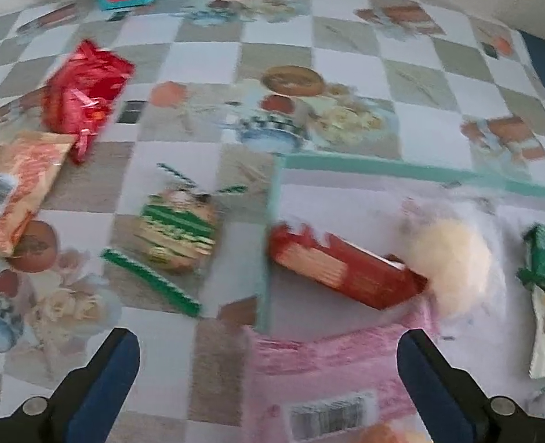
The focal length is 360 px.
**Figure out whether point (31, 348) or point (93, 124) is nearer the camera.**
Point (31, 348).

**what depth is point (331, 43) at**
30.6 cm.

**For this image, determine the depth of point (530, 33).**
37.1 cm.

**So how far away from us is point (417, 376) in this picture?**
9.0 cm.

**So how far is point (93, 124) from point (235, 400)?**
21.6 cm.

